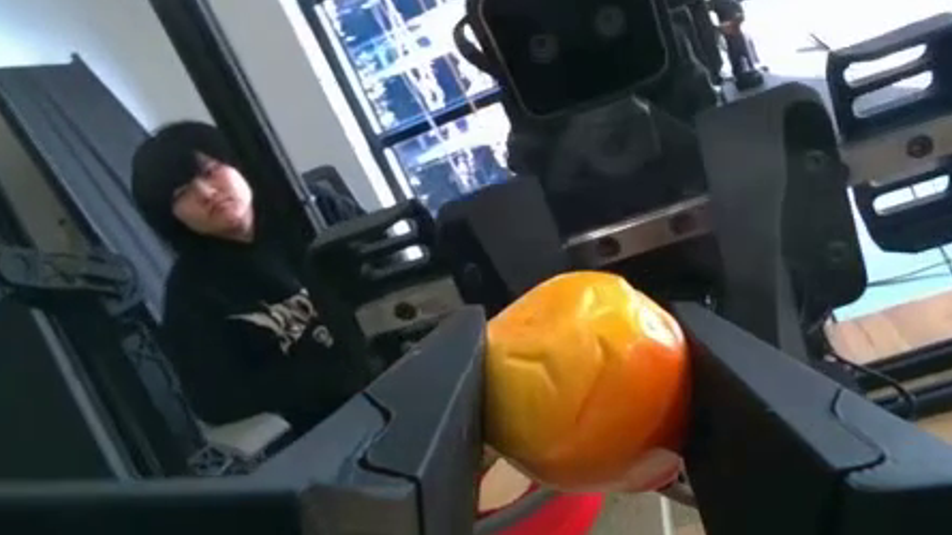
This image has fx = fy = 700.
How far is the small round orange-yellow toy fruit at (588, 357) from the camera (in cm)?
9.1
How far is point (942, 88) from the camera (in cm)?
16.9
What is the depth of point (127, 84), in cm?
311.1
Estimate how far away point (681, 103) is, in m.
0.191
